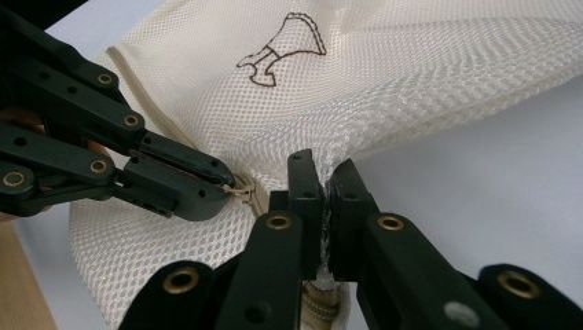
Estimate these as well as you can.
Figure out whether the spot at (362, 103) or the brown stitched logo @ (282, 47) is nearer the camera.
the spot at (362, 103)
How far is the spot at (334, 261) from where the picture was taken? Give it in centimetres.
approx. 8.4 cm
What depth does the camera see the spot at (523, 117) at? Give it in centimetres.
approx. 19.3 cm
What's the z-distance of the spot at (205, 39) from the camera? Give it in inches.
approx. 11.7 in
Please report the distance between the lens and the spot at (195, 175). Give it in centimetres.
approx. 10.2 cm
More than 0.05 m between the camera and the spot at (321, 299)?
yes
